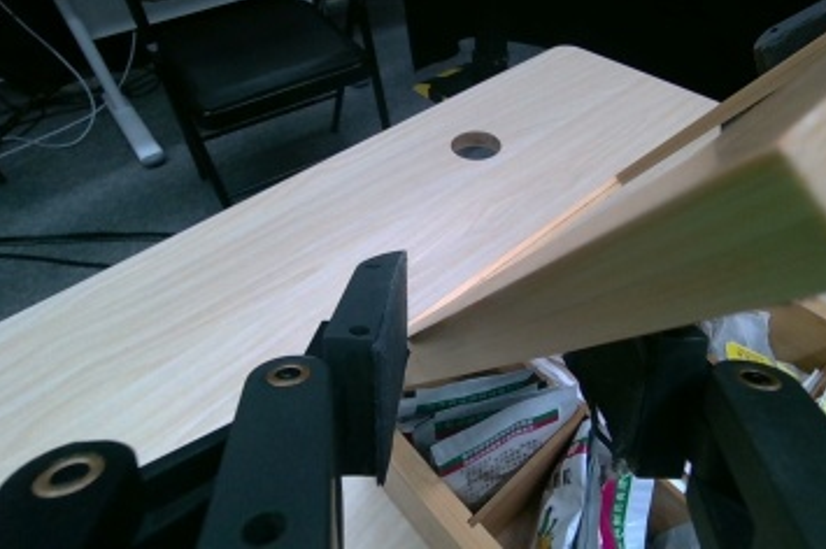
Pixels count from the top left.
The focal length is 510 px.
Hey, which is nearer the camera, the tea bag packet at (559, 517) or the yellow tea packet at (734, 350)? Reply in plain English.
For the tea bag packet at (559, 517) versus the yellow tea packet at (734, 350), closer to the camera is the tea bag packet.
